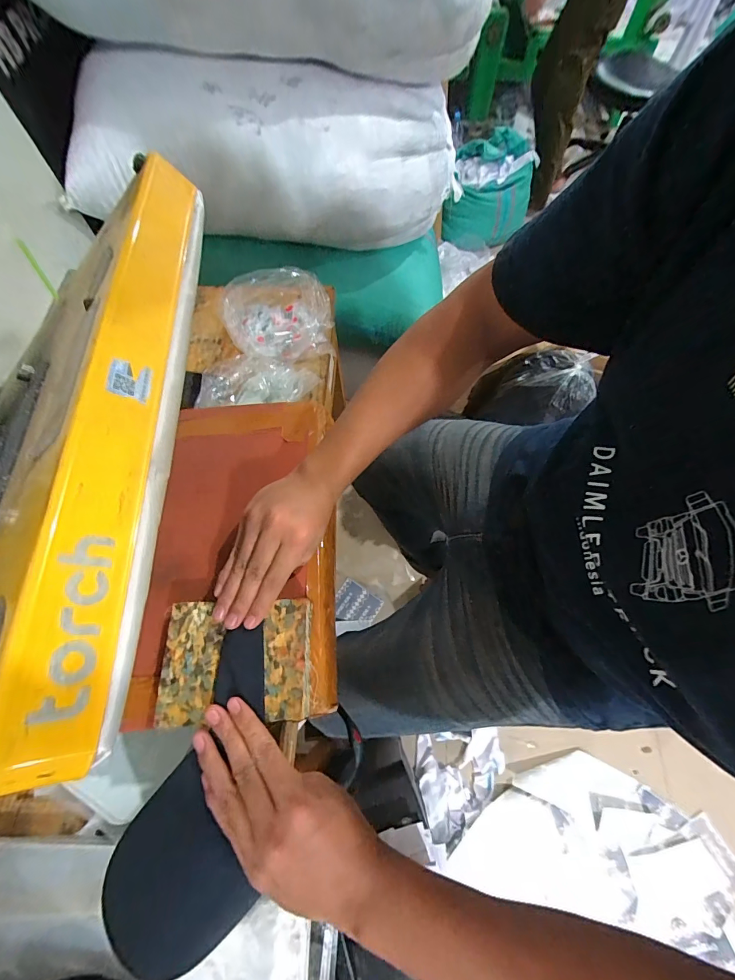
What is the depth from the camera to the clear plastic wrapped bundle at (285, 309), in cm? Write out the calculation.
Edges: (222, 314), (333, 314)
Physical span across the view ≈ 21.2 cm
Span in pixels = 333 - 222 = 111 px
Focal length ≈ 380 px
Depth = focal length · physical span / span in pixels = 380 · 21.2 / 111 = 72.6 cm
